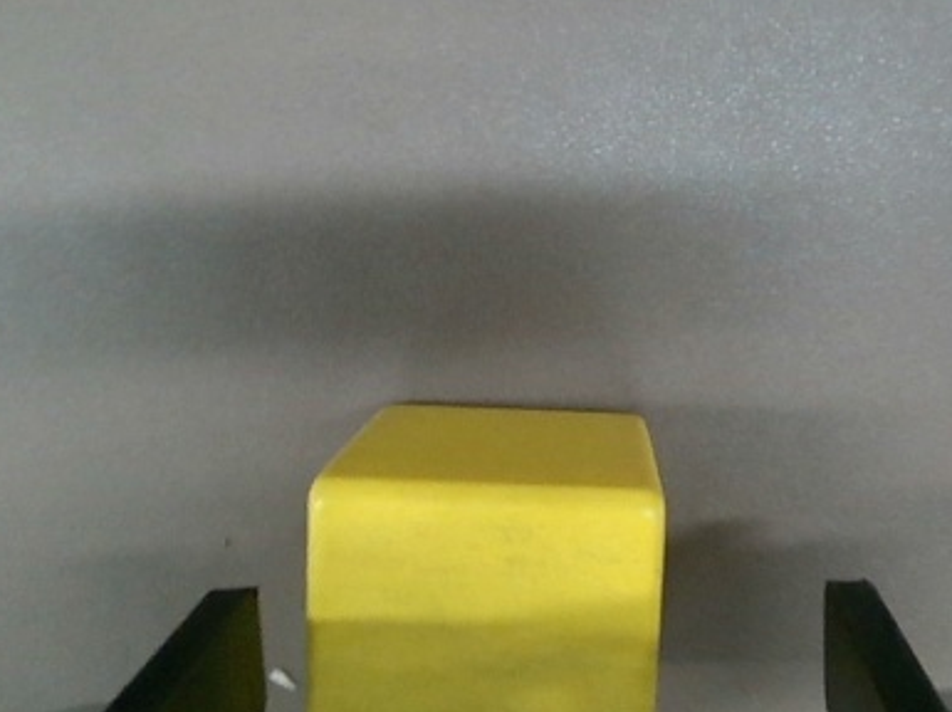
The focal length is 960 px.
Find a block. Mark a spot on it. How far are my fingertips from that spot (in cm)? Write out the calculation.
Where the fingertips would meet: pixel (543, 601), depth ≈ 16.4 cm
Block: pixel (488, 545), depth ≈ 13.8 cm
Forward = object depth - fingertip depth = 13.8 - 16.4 = -2.6 cm
Right of the fingertips ≈ -0.6 cm
Down from the fingertips ≈ -1.8 cm
Distance = sqrt(forward^2 + right^2 + down^2) = sqrt((-2.6)^2 + (-0.6)^2 + (-1.8)^2) = 3.2 cm
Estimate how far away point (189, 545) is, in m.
0.18
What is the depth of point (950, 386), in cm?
18.3
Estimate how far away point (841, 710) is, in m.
0.14
